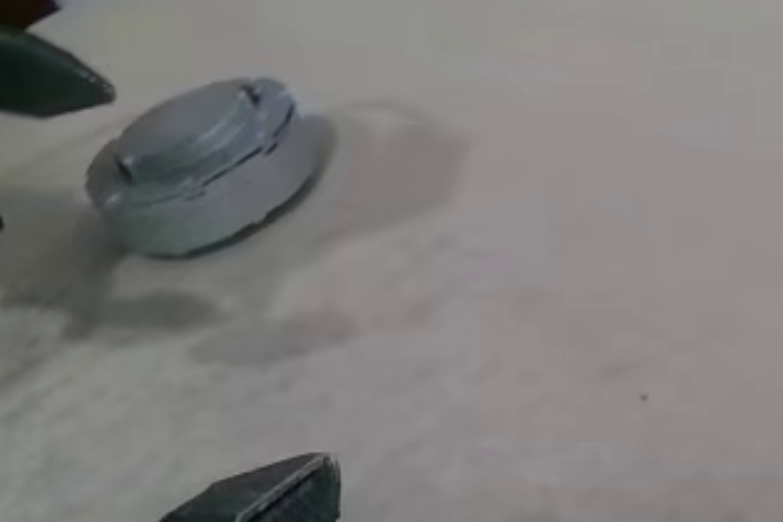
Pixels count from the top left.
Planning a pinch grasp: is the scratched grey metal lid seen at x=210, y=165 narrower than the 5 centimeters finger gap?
no

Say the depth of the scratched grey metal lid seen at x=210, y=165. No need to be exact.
0.36 meters

